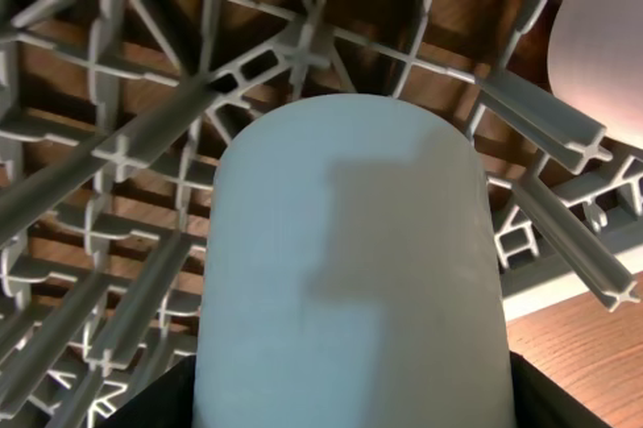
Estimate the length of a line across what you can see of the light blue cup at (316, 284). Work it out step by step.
True size ~ 5.9 cm
Endpoints: (204, 284), (500, 284)
Size in the image = 500 - 204 = 296 px
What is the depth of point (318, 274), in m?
0.071
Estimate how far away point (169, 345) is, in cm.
24.5
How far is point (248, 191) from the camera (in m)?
0.083
